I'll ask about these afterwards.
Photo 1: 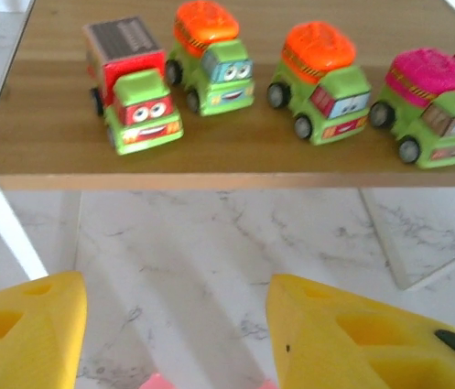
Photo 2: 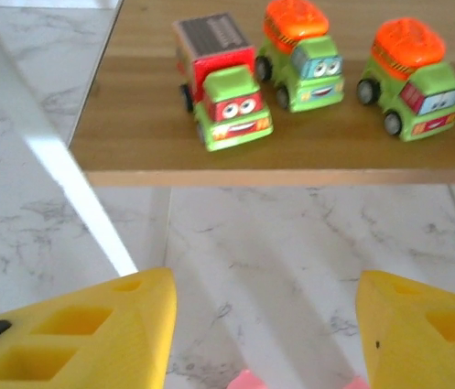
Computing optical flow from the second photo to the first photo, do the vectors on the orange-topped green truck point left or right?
left

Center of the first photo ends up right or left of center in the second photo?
right

